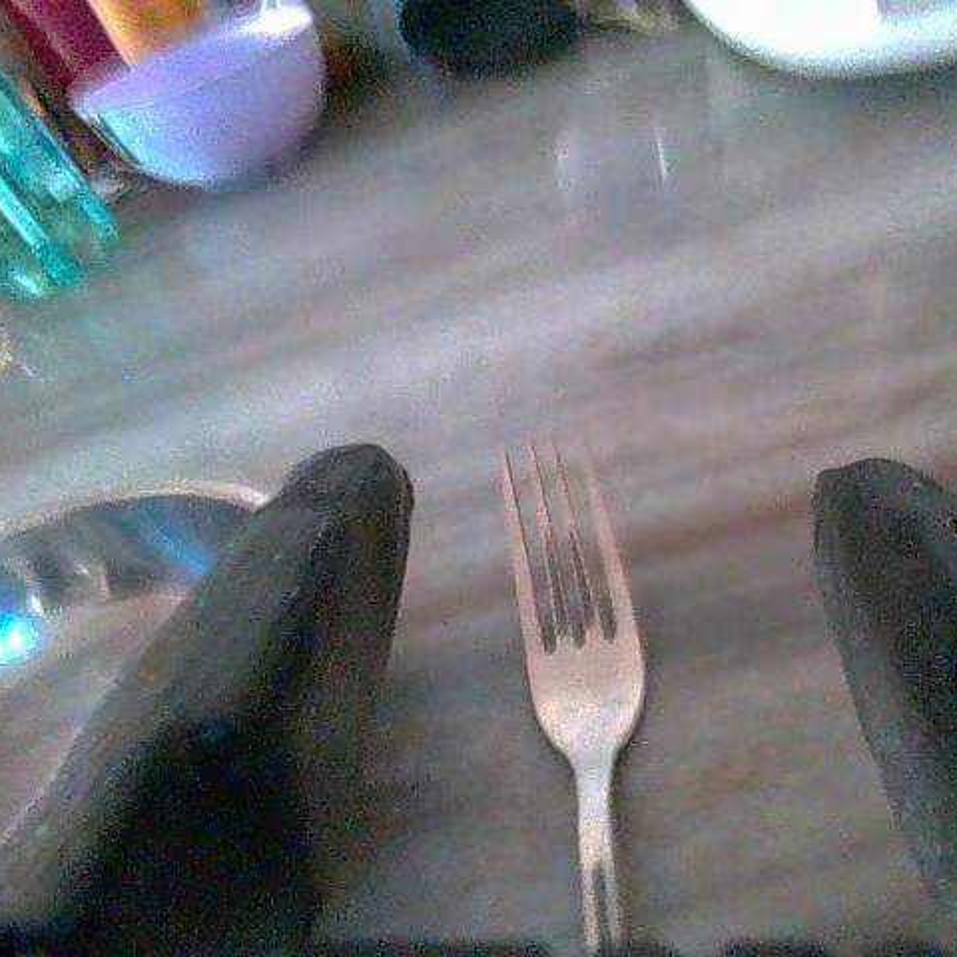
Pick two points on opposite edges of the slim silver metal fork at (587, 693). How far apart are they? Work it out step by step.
Real size ≈ 1.9 cm
Edges: (533, 701), (644, 686)
Size in the image = √((644 - 533)² + (701 - 686)²) = 112 px
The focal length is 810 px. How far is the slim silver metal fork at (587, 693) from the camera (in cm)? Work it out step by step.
Depth = focal length · real size / size in the image = 810 · 1.9 / 112 = 13.7 cm
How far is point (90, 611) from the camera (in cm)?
17.3
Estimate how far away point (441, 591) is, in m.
0.17
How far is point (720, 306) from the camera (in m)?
0.23
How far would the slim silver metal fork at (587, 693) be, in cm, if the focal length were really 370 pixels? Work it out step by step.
Depth = focal length · real size / size in the image = 370 · 1.9 / 112 = 6.3 cm
